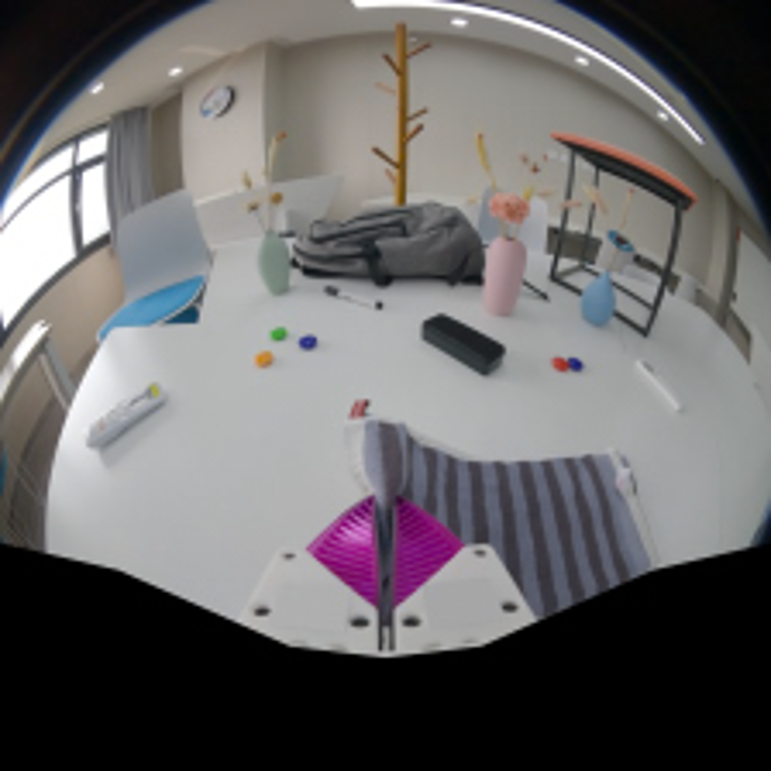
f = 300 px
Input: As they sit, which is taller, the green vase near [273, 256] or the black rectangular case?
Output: The green vase.
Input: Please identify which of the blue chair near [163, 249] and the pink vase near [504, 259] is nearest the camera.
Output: The pink vase.
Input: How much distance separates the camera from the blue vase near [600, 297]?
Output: Roughly 52.0cm.
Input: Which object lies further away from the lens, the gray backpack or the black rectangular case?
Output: The gray backpack.
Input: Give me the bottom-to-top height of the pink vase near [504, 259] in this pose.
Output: Roughly 14.0cm.
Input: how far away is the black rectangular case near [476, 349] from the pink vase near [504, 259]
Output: Roughly 21.2cm.
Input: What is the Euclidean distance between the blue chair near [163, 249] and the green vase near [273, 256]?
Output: Roughly 73.8cm.
